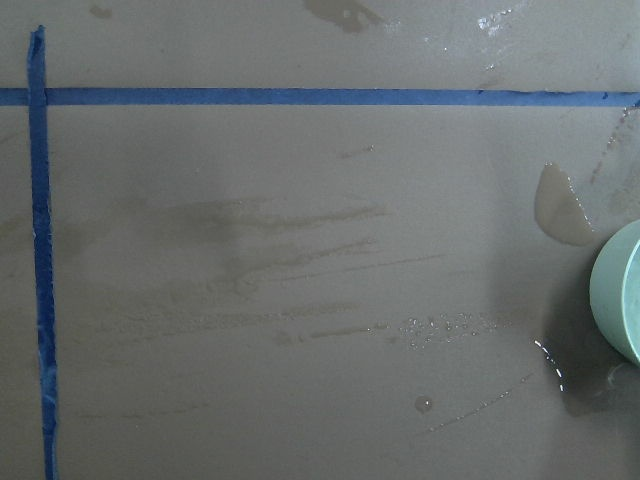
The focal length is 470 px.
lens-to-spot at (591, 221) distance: 312 mm
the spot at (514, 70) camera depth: 302 mm
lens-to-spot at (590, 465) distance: 317 mm
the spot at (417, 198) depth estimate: 297 mm
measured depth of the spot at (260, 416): 289 mm
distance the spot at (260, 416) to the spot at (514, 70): 274 mm
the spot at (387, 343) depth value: 297 mm
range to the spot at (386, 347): 297 mm
